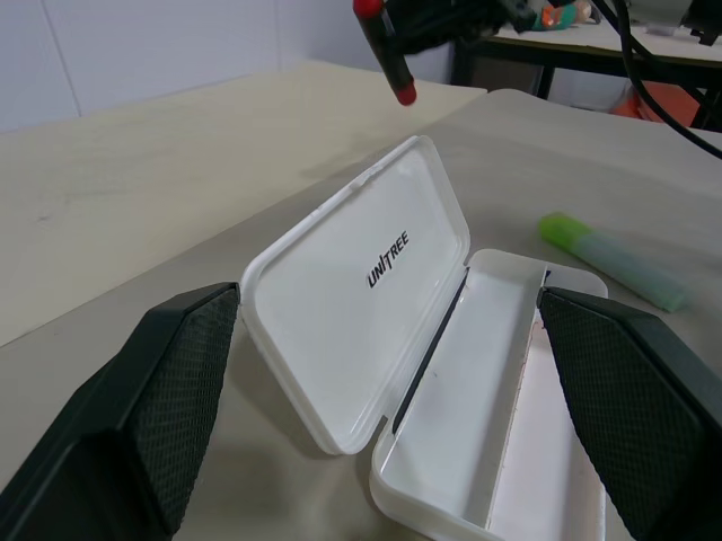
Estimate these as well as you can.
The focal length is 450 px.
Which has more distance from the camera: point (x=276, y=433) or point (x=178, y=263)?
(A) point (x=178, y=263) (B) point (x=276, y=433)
(A)
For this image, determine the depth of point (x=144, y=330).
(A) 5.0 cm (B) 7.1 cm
(B)
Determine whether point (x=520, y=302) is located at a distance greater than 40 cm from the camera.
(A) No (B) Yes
(A)
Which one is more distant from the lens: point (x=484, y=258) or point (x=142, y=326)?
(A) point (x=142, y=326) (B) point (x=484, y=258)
(B)
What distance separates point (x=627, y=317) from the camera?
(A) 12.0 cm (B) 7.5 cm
(B)
